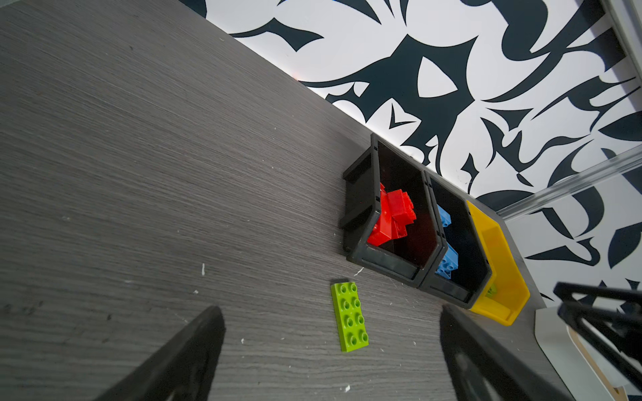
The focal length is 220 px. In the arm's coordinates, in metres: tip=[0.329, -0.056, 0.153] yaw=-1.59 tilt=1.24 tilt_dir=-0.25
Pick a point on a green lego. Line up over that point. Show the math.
Green lego: pixel (353, 336)
Spot straight below the gripper: (232, 357)
Offset right in the image ≈ 0.116 m
Offset up in the image ≈ 0.021 m
Image right, in the arm's axes = (cos(yaw), sin(yaw)) = (cos(-1.59), sin(-1.59)) = (-0.019, -1.000)
Image up, in the arm's axes = (-sin(yaw), cos(yaw)) = (1.000, -0.019)
Move = offset right · image right + offset up · image up = 0.116 · (-0.019, -1.000) + 0.021 · (1.000, -0.019) = (0.019, -0.116) m
Target = tip + move = (0.329, -0.056) + (0.019, -0.116) = (0.348, -0.172) m
Distance to move = √(0.019² + (-0.116)²) = 0.118 m
Already lined up (within 0.02 m)? 0.118 ≥ 0.02, so no
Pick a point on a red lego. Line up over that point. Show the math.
Red lego: pixel (398, 216)
Spot straight below the gripper: (232, 357)
Offset right in the image ≈ 0.158 m
Offset up in the image ≈ 0.146 m
Image right, in the arm's axes = (cos(yaw), sin(yaw)) = (cos(-1.59), sin(-1.59)) = (-0.019, -1.000)
Image up, in the arm's axes = (-sin(yaw), cos(yaw)) = (1.000, -0.019)
Move = offset right · image right + offset up · image up = 0.158 · (-0.019, -1.000) + 0.146 · (1.000, -0.019) = (0.143, -0.161) m
Target = tip + move = (0.329, -0.056) + (0.143, -0.161) = (0.472, -0.217) m
Distance to move = √(0.143² + (-0.161)²) = 0.215 m
Already lined up (within 0.02 m)? 0.215 ≥ 0.02, so no
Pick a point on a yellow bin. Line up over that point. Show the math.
Yellow bin: pixel (502, 306)
Spot straight below the gripper: (232, 357)
Offset right in the image ≈ 0.429 m
Offset up in the image ≈ 0.082 m
Image right, in the arm's axes = (cos(yaw), sin(yaw)) = (cos(-1.59), sin(-1.59)) = (-0.019, -1.000)
Image up, in the arm's axes = (-sin(yaw), cos(yaw)) = (1.000, -0.019)
Move = offset right · image right + offset up · image up = 0.429 · (-0.019, -1.000) + 0.082 · (1.000, -0.019) = (0.074, -0.431) m
Target = tip + move = (0.329, -0.056) + (0.074, -0.431) = (0.403, -0.487) m
Distance to move = √(0.074² + (-0.431)²) = 0.437 m
Already lined up (within 0.02 m)? 0.437 ≥ 0.02, so no
